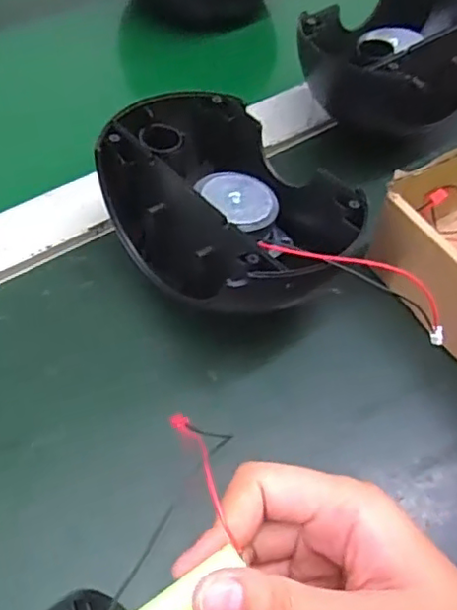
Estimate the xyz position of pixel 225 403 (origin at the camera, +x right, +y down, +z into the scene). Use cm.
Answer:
(-0.2, 5.1, 31.0)

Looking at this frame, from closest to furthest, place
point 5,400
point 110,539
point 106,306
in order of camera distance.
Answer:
point 110,539 < point 5,400 < point 106,306

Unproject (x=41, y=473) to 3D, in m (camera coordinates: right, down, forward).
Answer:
(-0.088, 0.080, 0.280)

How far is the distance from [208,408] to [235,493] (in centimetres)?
10.7

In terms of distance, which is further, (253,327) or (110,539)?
(253,327)

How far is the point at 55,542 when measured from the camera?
261 mm

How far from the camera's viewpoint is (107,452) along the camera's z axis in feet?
0.945

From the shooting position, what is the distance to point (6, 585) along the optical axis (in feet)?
0.808

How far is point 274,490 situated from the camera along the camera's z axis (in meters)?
0.199

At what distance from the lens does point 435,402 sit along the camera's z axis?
313mm

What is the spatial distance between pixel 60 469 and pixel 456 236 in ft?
0.842

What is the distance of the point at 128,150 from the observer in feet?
0.994

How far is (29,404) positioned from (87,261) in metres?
0.091

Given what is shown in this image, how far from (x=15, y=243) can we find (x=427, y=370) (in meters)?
0.235

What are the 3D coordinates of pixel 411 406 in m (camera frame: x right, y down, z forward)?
(0.093, 0.052, 0.313)

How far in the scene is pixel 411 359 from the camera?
0.326 metres

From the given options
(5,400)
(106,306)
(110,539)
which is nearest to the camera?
(110,539)

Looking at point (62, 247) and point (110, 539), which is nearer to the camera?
point (110, 539)

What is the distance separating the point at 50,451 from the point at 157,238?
11.9cm

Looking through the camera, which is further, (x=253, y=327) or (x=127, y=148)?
(x=253, y=327)

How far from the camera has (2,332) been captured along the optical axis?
31.8cm

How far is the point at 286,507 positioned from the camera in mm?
198
